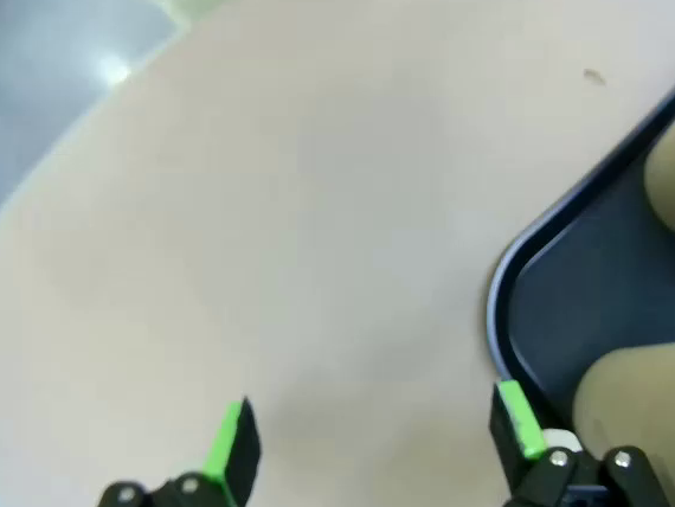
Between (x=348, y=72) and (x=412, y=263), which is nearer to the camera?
(x=412, y=263)

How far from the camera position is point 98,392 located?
0.27 metres

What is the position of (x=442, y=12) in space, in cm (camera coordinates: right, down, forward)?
(7.4, -16.9, 26.7)

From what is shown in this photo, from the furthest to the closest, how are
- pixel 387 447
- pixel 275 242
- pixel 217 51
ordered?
pixel 217 51 → pixel 275 242 → pixel 387 447

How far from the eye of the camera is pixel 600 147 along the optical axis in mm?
231

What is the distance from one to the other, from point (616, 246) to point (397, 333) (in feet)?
0.46

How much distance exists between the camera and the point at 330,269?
0.824 feet

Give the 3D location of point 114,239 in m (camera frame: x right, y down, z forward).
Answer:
(-0.161, -0.010, 0.286)

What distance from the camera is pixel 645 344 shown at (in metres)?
0.20

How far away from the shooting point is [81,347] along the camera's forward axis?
0.28 metres

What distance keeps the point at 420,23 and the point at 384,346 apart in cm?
21.6

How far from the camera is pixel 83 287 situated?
285 millimetres

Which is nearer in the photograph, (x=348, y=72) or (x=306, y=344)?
(x=306, y=344)

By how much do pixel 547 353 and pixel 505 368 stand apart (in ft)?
0.09

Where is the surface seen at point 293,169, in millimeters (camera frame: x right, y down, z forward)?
(-28, -52, 267)

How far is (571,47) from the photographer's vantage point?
24.5 cm

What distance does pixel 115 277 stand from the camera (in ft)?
0.92

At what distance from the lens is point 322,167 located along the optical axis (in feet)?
0.86

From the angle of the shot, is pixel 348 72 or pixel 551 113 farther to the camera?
pixel 348 72

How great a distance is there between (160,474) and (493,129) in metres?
0.31

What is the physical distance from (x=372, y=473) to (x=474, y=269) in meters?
0.13

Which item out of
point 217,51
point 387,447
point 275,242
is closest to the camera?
point 387,447

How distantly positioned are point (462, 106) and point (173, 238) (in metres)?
0.20
